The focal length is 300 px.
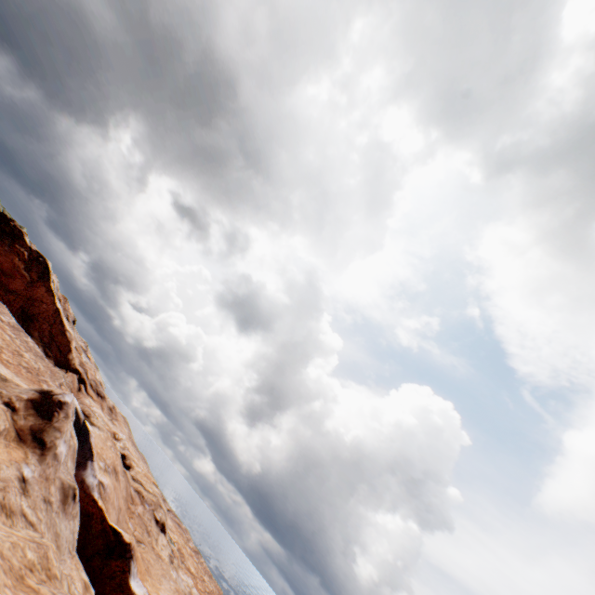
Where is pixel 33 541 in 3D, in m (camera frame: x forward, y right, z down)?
(12.45, -11.06, 10.21)

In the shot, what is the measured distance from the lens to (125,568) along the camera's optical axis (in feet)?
71.4

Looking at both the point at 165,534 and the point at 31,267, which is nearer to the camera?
the point at 165,534

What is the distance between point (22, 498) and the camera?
48.4 feet

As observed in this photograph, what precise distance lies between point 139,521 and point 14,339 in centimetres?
2212

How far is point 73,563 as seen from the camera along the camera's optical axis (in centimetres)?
1723

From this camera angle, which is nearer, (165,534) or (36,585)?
(36,585)

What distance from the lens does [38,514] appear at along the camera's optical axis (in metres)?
15.5

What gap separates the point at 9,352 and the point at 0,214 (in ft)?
103

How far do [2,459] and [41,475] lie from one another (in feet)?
9.59

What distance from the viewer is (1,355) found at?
77.1 feet

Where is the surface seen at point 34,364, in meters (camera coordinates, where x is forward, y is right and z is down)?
(26.81, -23.67, 6.07)

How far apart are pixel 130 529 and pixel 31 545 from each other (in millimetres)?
21893

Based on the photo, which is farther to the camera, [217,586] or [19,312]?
[217,586]

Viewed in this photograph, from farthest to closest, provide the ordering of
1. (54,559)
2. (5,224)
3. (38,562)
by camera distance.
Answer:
(5,224) → (54,559) → (38,562)

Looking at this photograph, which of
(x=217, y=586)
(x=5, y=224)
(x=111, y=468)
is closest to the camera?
(x=111, y=468)

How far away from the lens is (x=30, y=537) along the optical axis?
42.0 feet

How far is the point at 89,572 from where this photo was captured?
71.9 ft

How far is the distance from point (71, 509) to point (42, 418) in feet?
19.5

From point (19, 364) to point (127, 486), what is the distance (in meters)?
16.8

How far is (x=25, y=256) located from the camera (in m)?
43.1

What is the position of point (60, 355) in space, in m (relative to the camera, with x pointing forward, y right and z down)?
(44.16, -35.12, 8.62)

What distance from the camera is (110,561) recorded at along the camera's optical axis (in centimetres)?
2203
